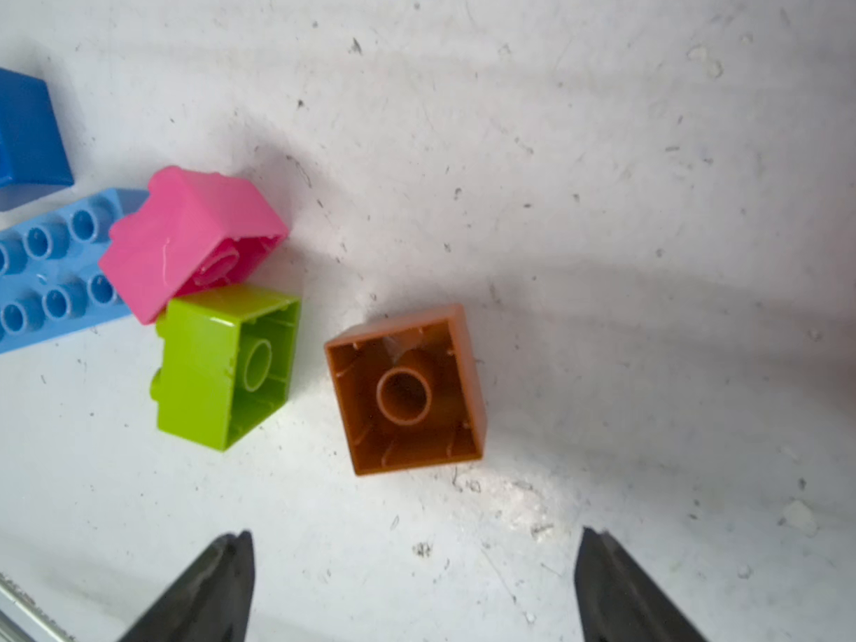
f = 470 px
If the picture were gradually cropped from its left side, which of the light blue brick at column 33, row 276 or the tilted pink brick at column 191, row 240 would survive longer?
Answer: The tilted pink brick
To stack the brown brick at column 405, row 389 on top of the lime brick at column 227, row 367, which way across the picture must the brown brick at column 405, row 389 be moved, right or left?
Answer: Left
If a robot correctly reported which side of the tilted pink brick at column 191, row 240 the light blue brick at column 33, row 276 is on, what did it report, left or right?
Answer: Left
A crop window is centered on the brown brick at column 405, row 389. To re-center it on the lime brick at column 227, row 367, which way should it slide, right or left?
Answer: Left
